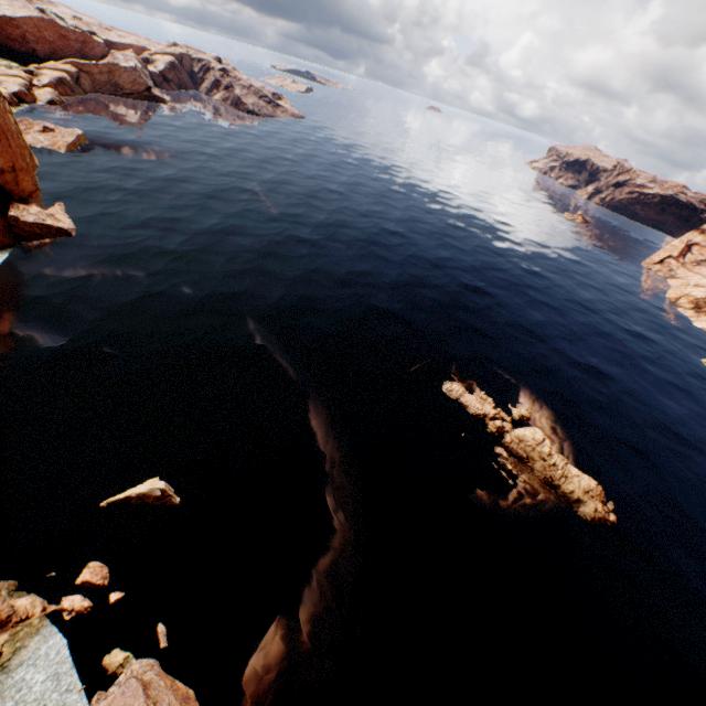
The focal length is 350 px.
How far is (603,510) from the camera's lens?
29.3m

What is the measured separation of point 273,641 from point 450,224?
79055 millimetres

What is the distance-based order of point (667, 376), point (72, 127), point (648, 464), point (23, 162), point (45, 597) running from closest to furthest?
point (45, 597)
point (648, 464)
point (23, 162)
point (667, 376)
point (72, 127)

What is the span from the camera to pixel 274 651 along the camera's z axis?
1831 cm

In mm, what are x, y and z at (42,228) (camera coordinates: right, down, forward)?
(-34775, -13898, 39531)

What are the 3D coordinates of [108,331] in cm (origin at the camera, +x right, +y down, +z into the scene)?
(-2211, -195, 3194)

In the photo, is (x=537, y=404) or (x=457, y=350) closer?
(x=537, y=404)

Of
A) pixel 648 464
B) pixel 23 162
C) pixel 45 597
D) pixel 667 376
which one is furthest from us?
pixel 667 376

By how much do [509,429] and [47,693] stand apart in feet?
113

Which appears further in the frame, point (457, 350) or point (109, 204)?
point (109, 204)

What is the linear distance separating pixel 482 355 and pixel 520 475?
16246 millimetres

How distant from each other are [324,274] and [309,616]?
1533 inches

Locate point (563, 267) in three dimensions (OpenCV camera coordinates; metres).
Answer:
(44.69, -18.18, 75.06)

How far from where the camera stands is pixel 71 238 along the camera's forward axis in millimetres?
41188

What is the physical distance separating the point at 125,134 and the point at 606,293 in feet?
337

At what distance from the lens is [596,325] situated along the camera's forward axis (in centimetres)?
5716

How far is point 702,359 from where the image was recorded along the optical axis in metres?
56.7

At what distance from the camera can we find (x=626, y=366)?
4950cm

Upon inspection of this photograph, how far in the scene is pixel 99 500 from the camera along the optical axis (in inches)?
853

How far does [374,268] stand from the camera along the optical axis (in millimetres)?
53875

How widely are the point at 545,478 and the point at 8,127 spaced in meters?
68.9

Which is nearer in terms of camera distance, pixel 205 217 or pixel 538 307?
pixel 205 217

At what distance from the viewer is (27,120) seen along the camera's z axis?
198 ft
